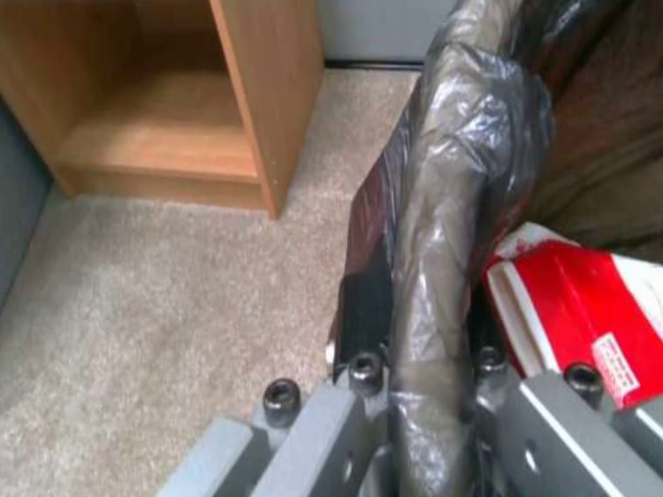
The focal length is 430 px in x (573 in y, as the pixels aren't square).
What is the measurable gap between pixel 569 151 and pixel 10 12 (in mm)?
651

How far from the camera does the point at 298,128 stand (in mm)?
700

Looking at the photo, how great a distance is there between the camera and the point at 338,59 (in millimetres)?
806

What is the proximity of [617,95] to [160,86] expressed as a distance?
26.50 inches

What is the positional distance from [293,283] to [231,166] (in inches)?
5.86

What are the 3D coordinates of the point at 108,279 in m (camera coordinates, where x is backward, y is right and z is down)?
(-0.610, -0.301, 0.031)

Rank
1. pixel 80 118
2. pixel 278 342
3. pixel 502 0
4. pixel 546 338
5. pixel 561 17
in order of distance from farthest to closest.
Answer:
pixel 80 118 > pixel 278 342 > pixel 546 338 > pixel 561 17 > pixel 502 0

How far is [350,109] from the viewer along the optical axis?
742 millimetres

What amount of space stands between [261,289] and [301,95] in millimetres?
261

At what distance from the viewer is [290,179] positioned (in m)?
0.68

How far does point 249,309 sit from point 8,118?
385 millimetres

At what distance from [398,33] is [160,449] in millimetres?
599

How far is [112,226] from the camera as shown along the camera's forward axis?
2.149 feet

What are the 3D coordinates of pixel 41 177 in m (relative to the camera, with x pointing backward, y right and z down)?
(-0.672, -0.427, -0.079)

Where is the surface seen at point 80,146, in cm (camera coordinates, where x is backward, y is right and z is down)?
(-65.4, -36.3, -11.1)

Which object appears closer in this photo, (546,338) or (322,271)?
(546,338)

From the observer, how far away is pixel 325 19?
76.3cm

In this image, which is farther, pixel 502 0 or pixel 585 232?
pixel 585 232

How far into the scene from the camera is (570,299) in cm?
21.0

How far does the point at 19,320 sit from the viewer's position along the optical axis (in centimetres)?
59.2

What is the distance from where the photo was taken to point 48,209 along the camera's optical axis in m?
0.68

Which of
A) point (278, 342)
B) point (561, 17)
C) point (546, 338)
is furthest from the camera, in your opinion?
point (278, 342)

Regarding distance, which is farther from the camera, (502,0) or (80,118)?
(80,118)
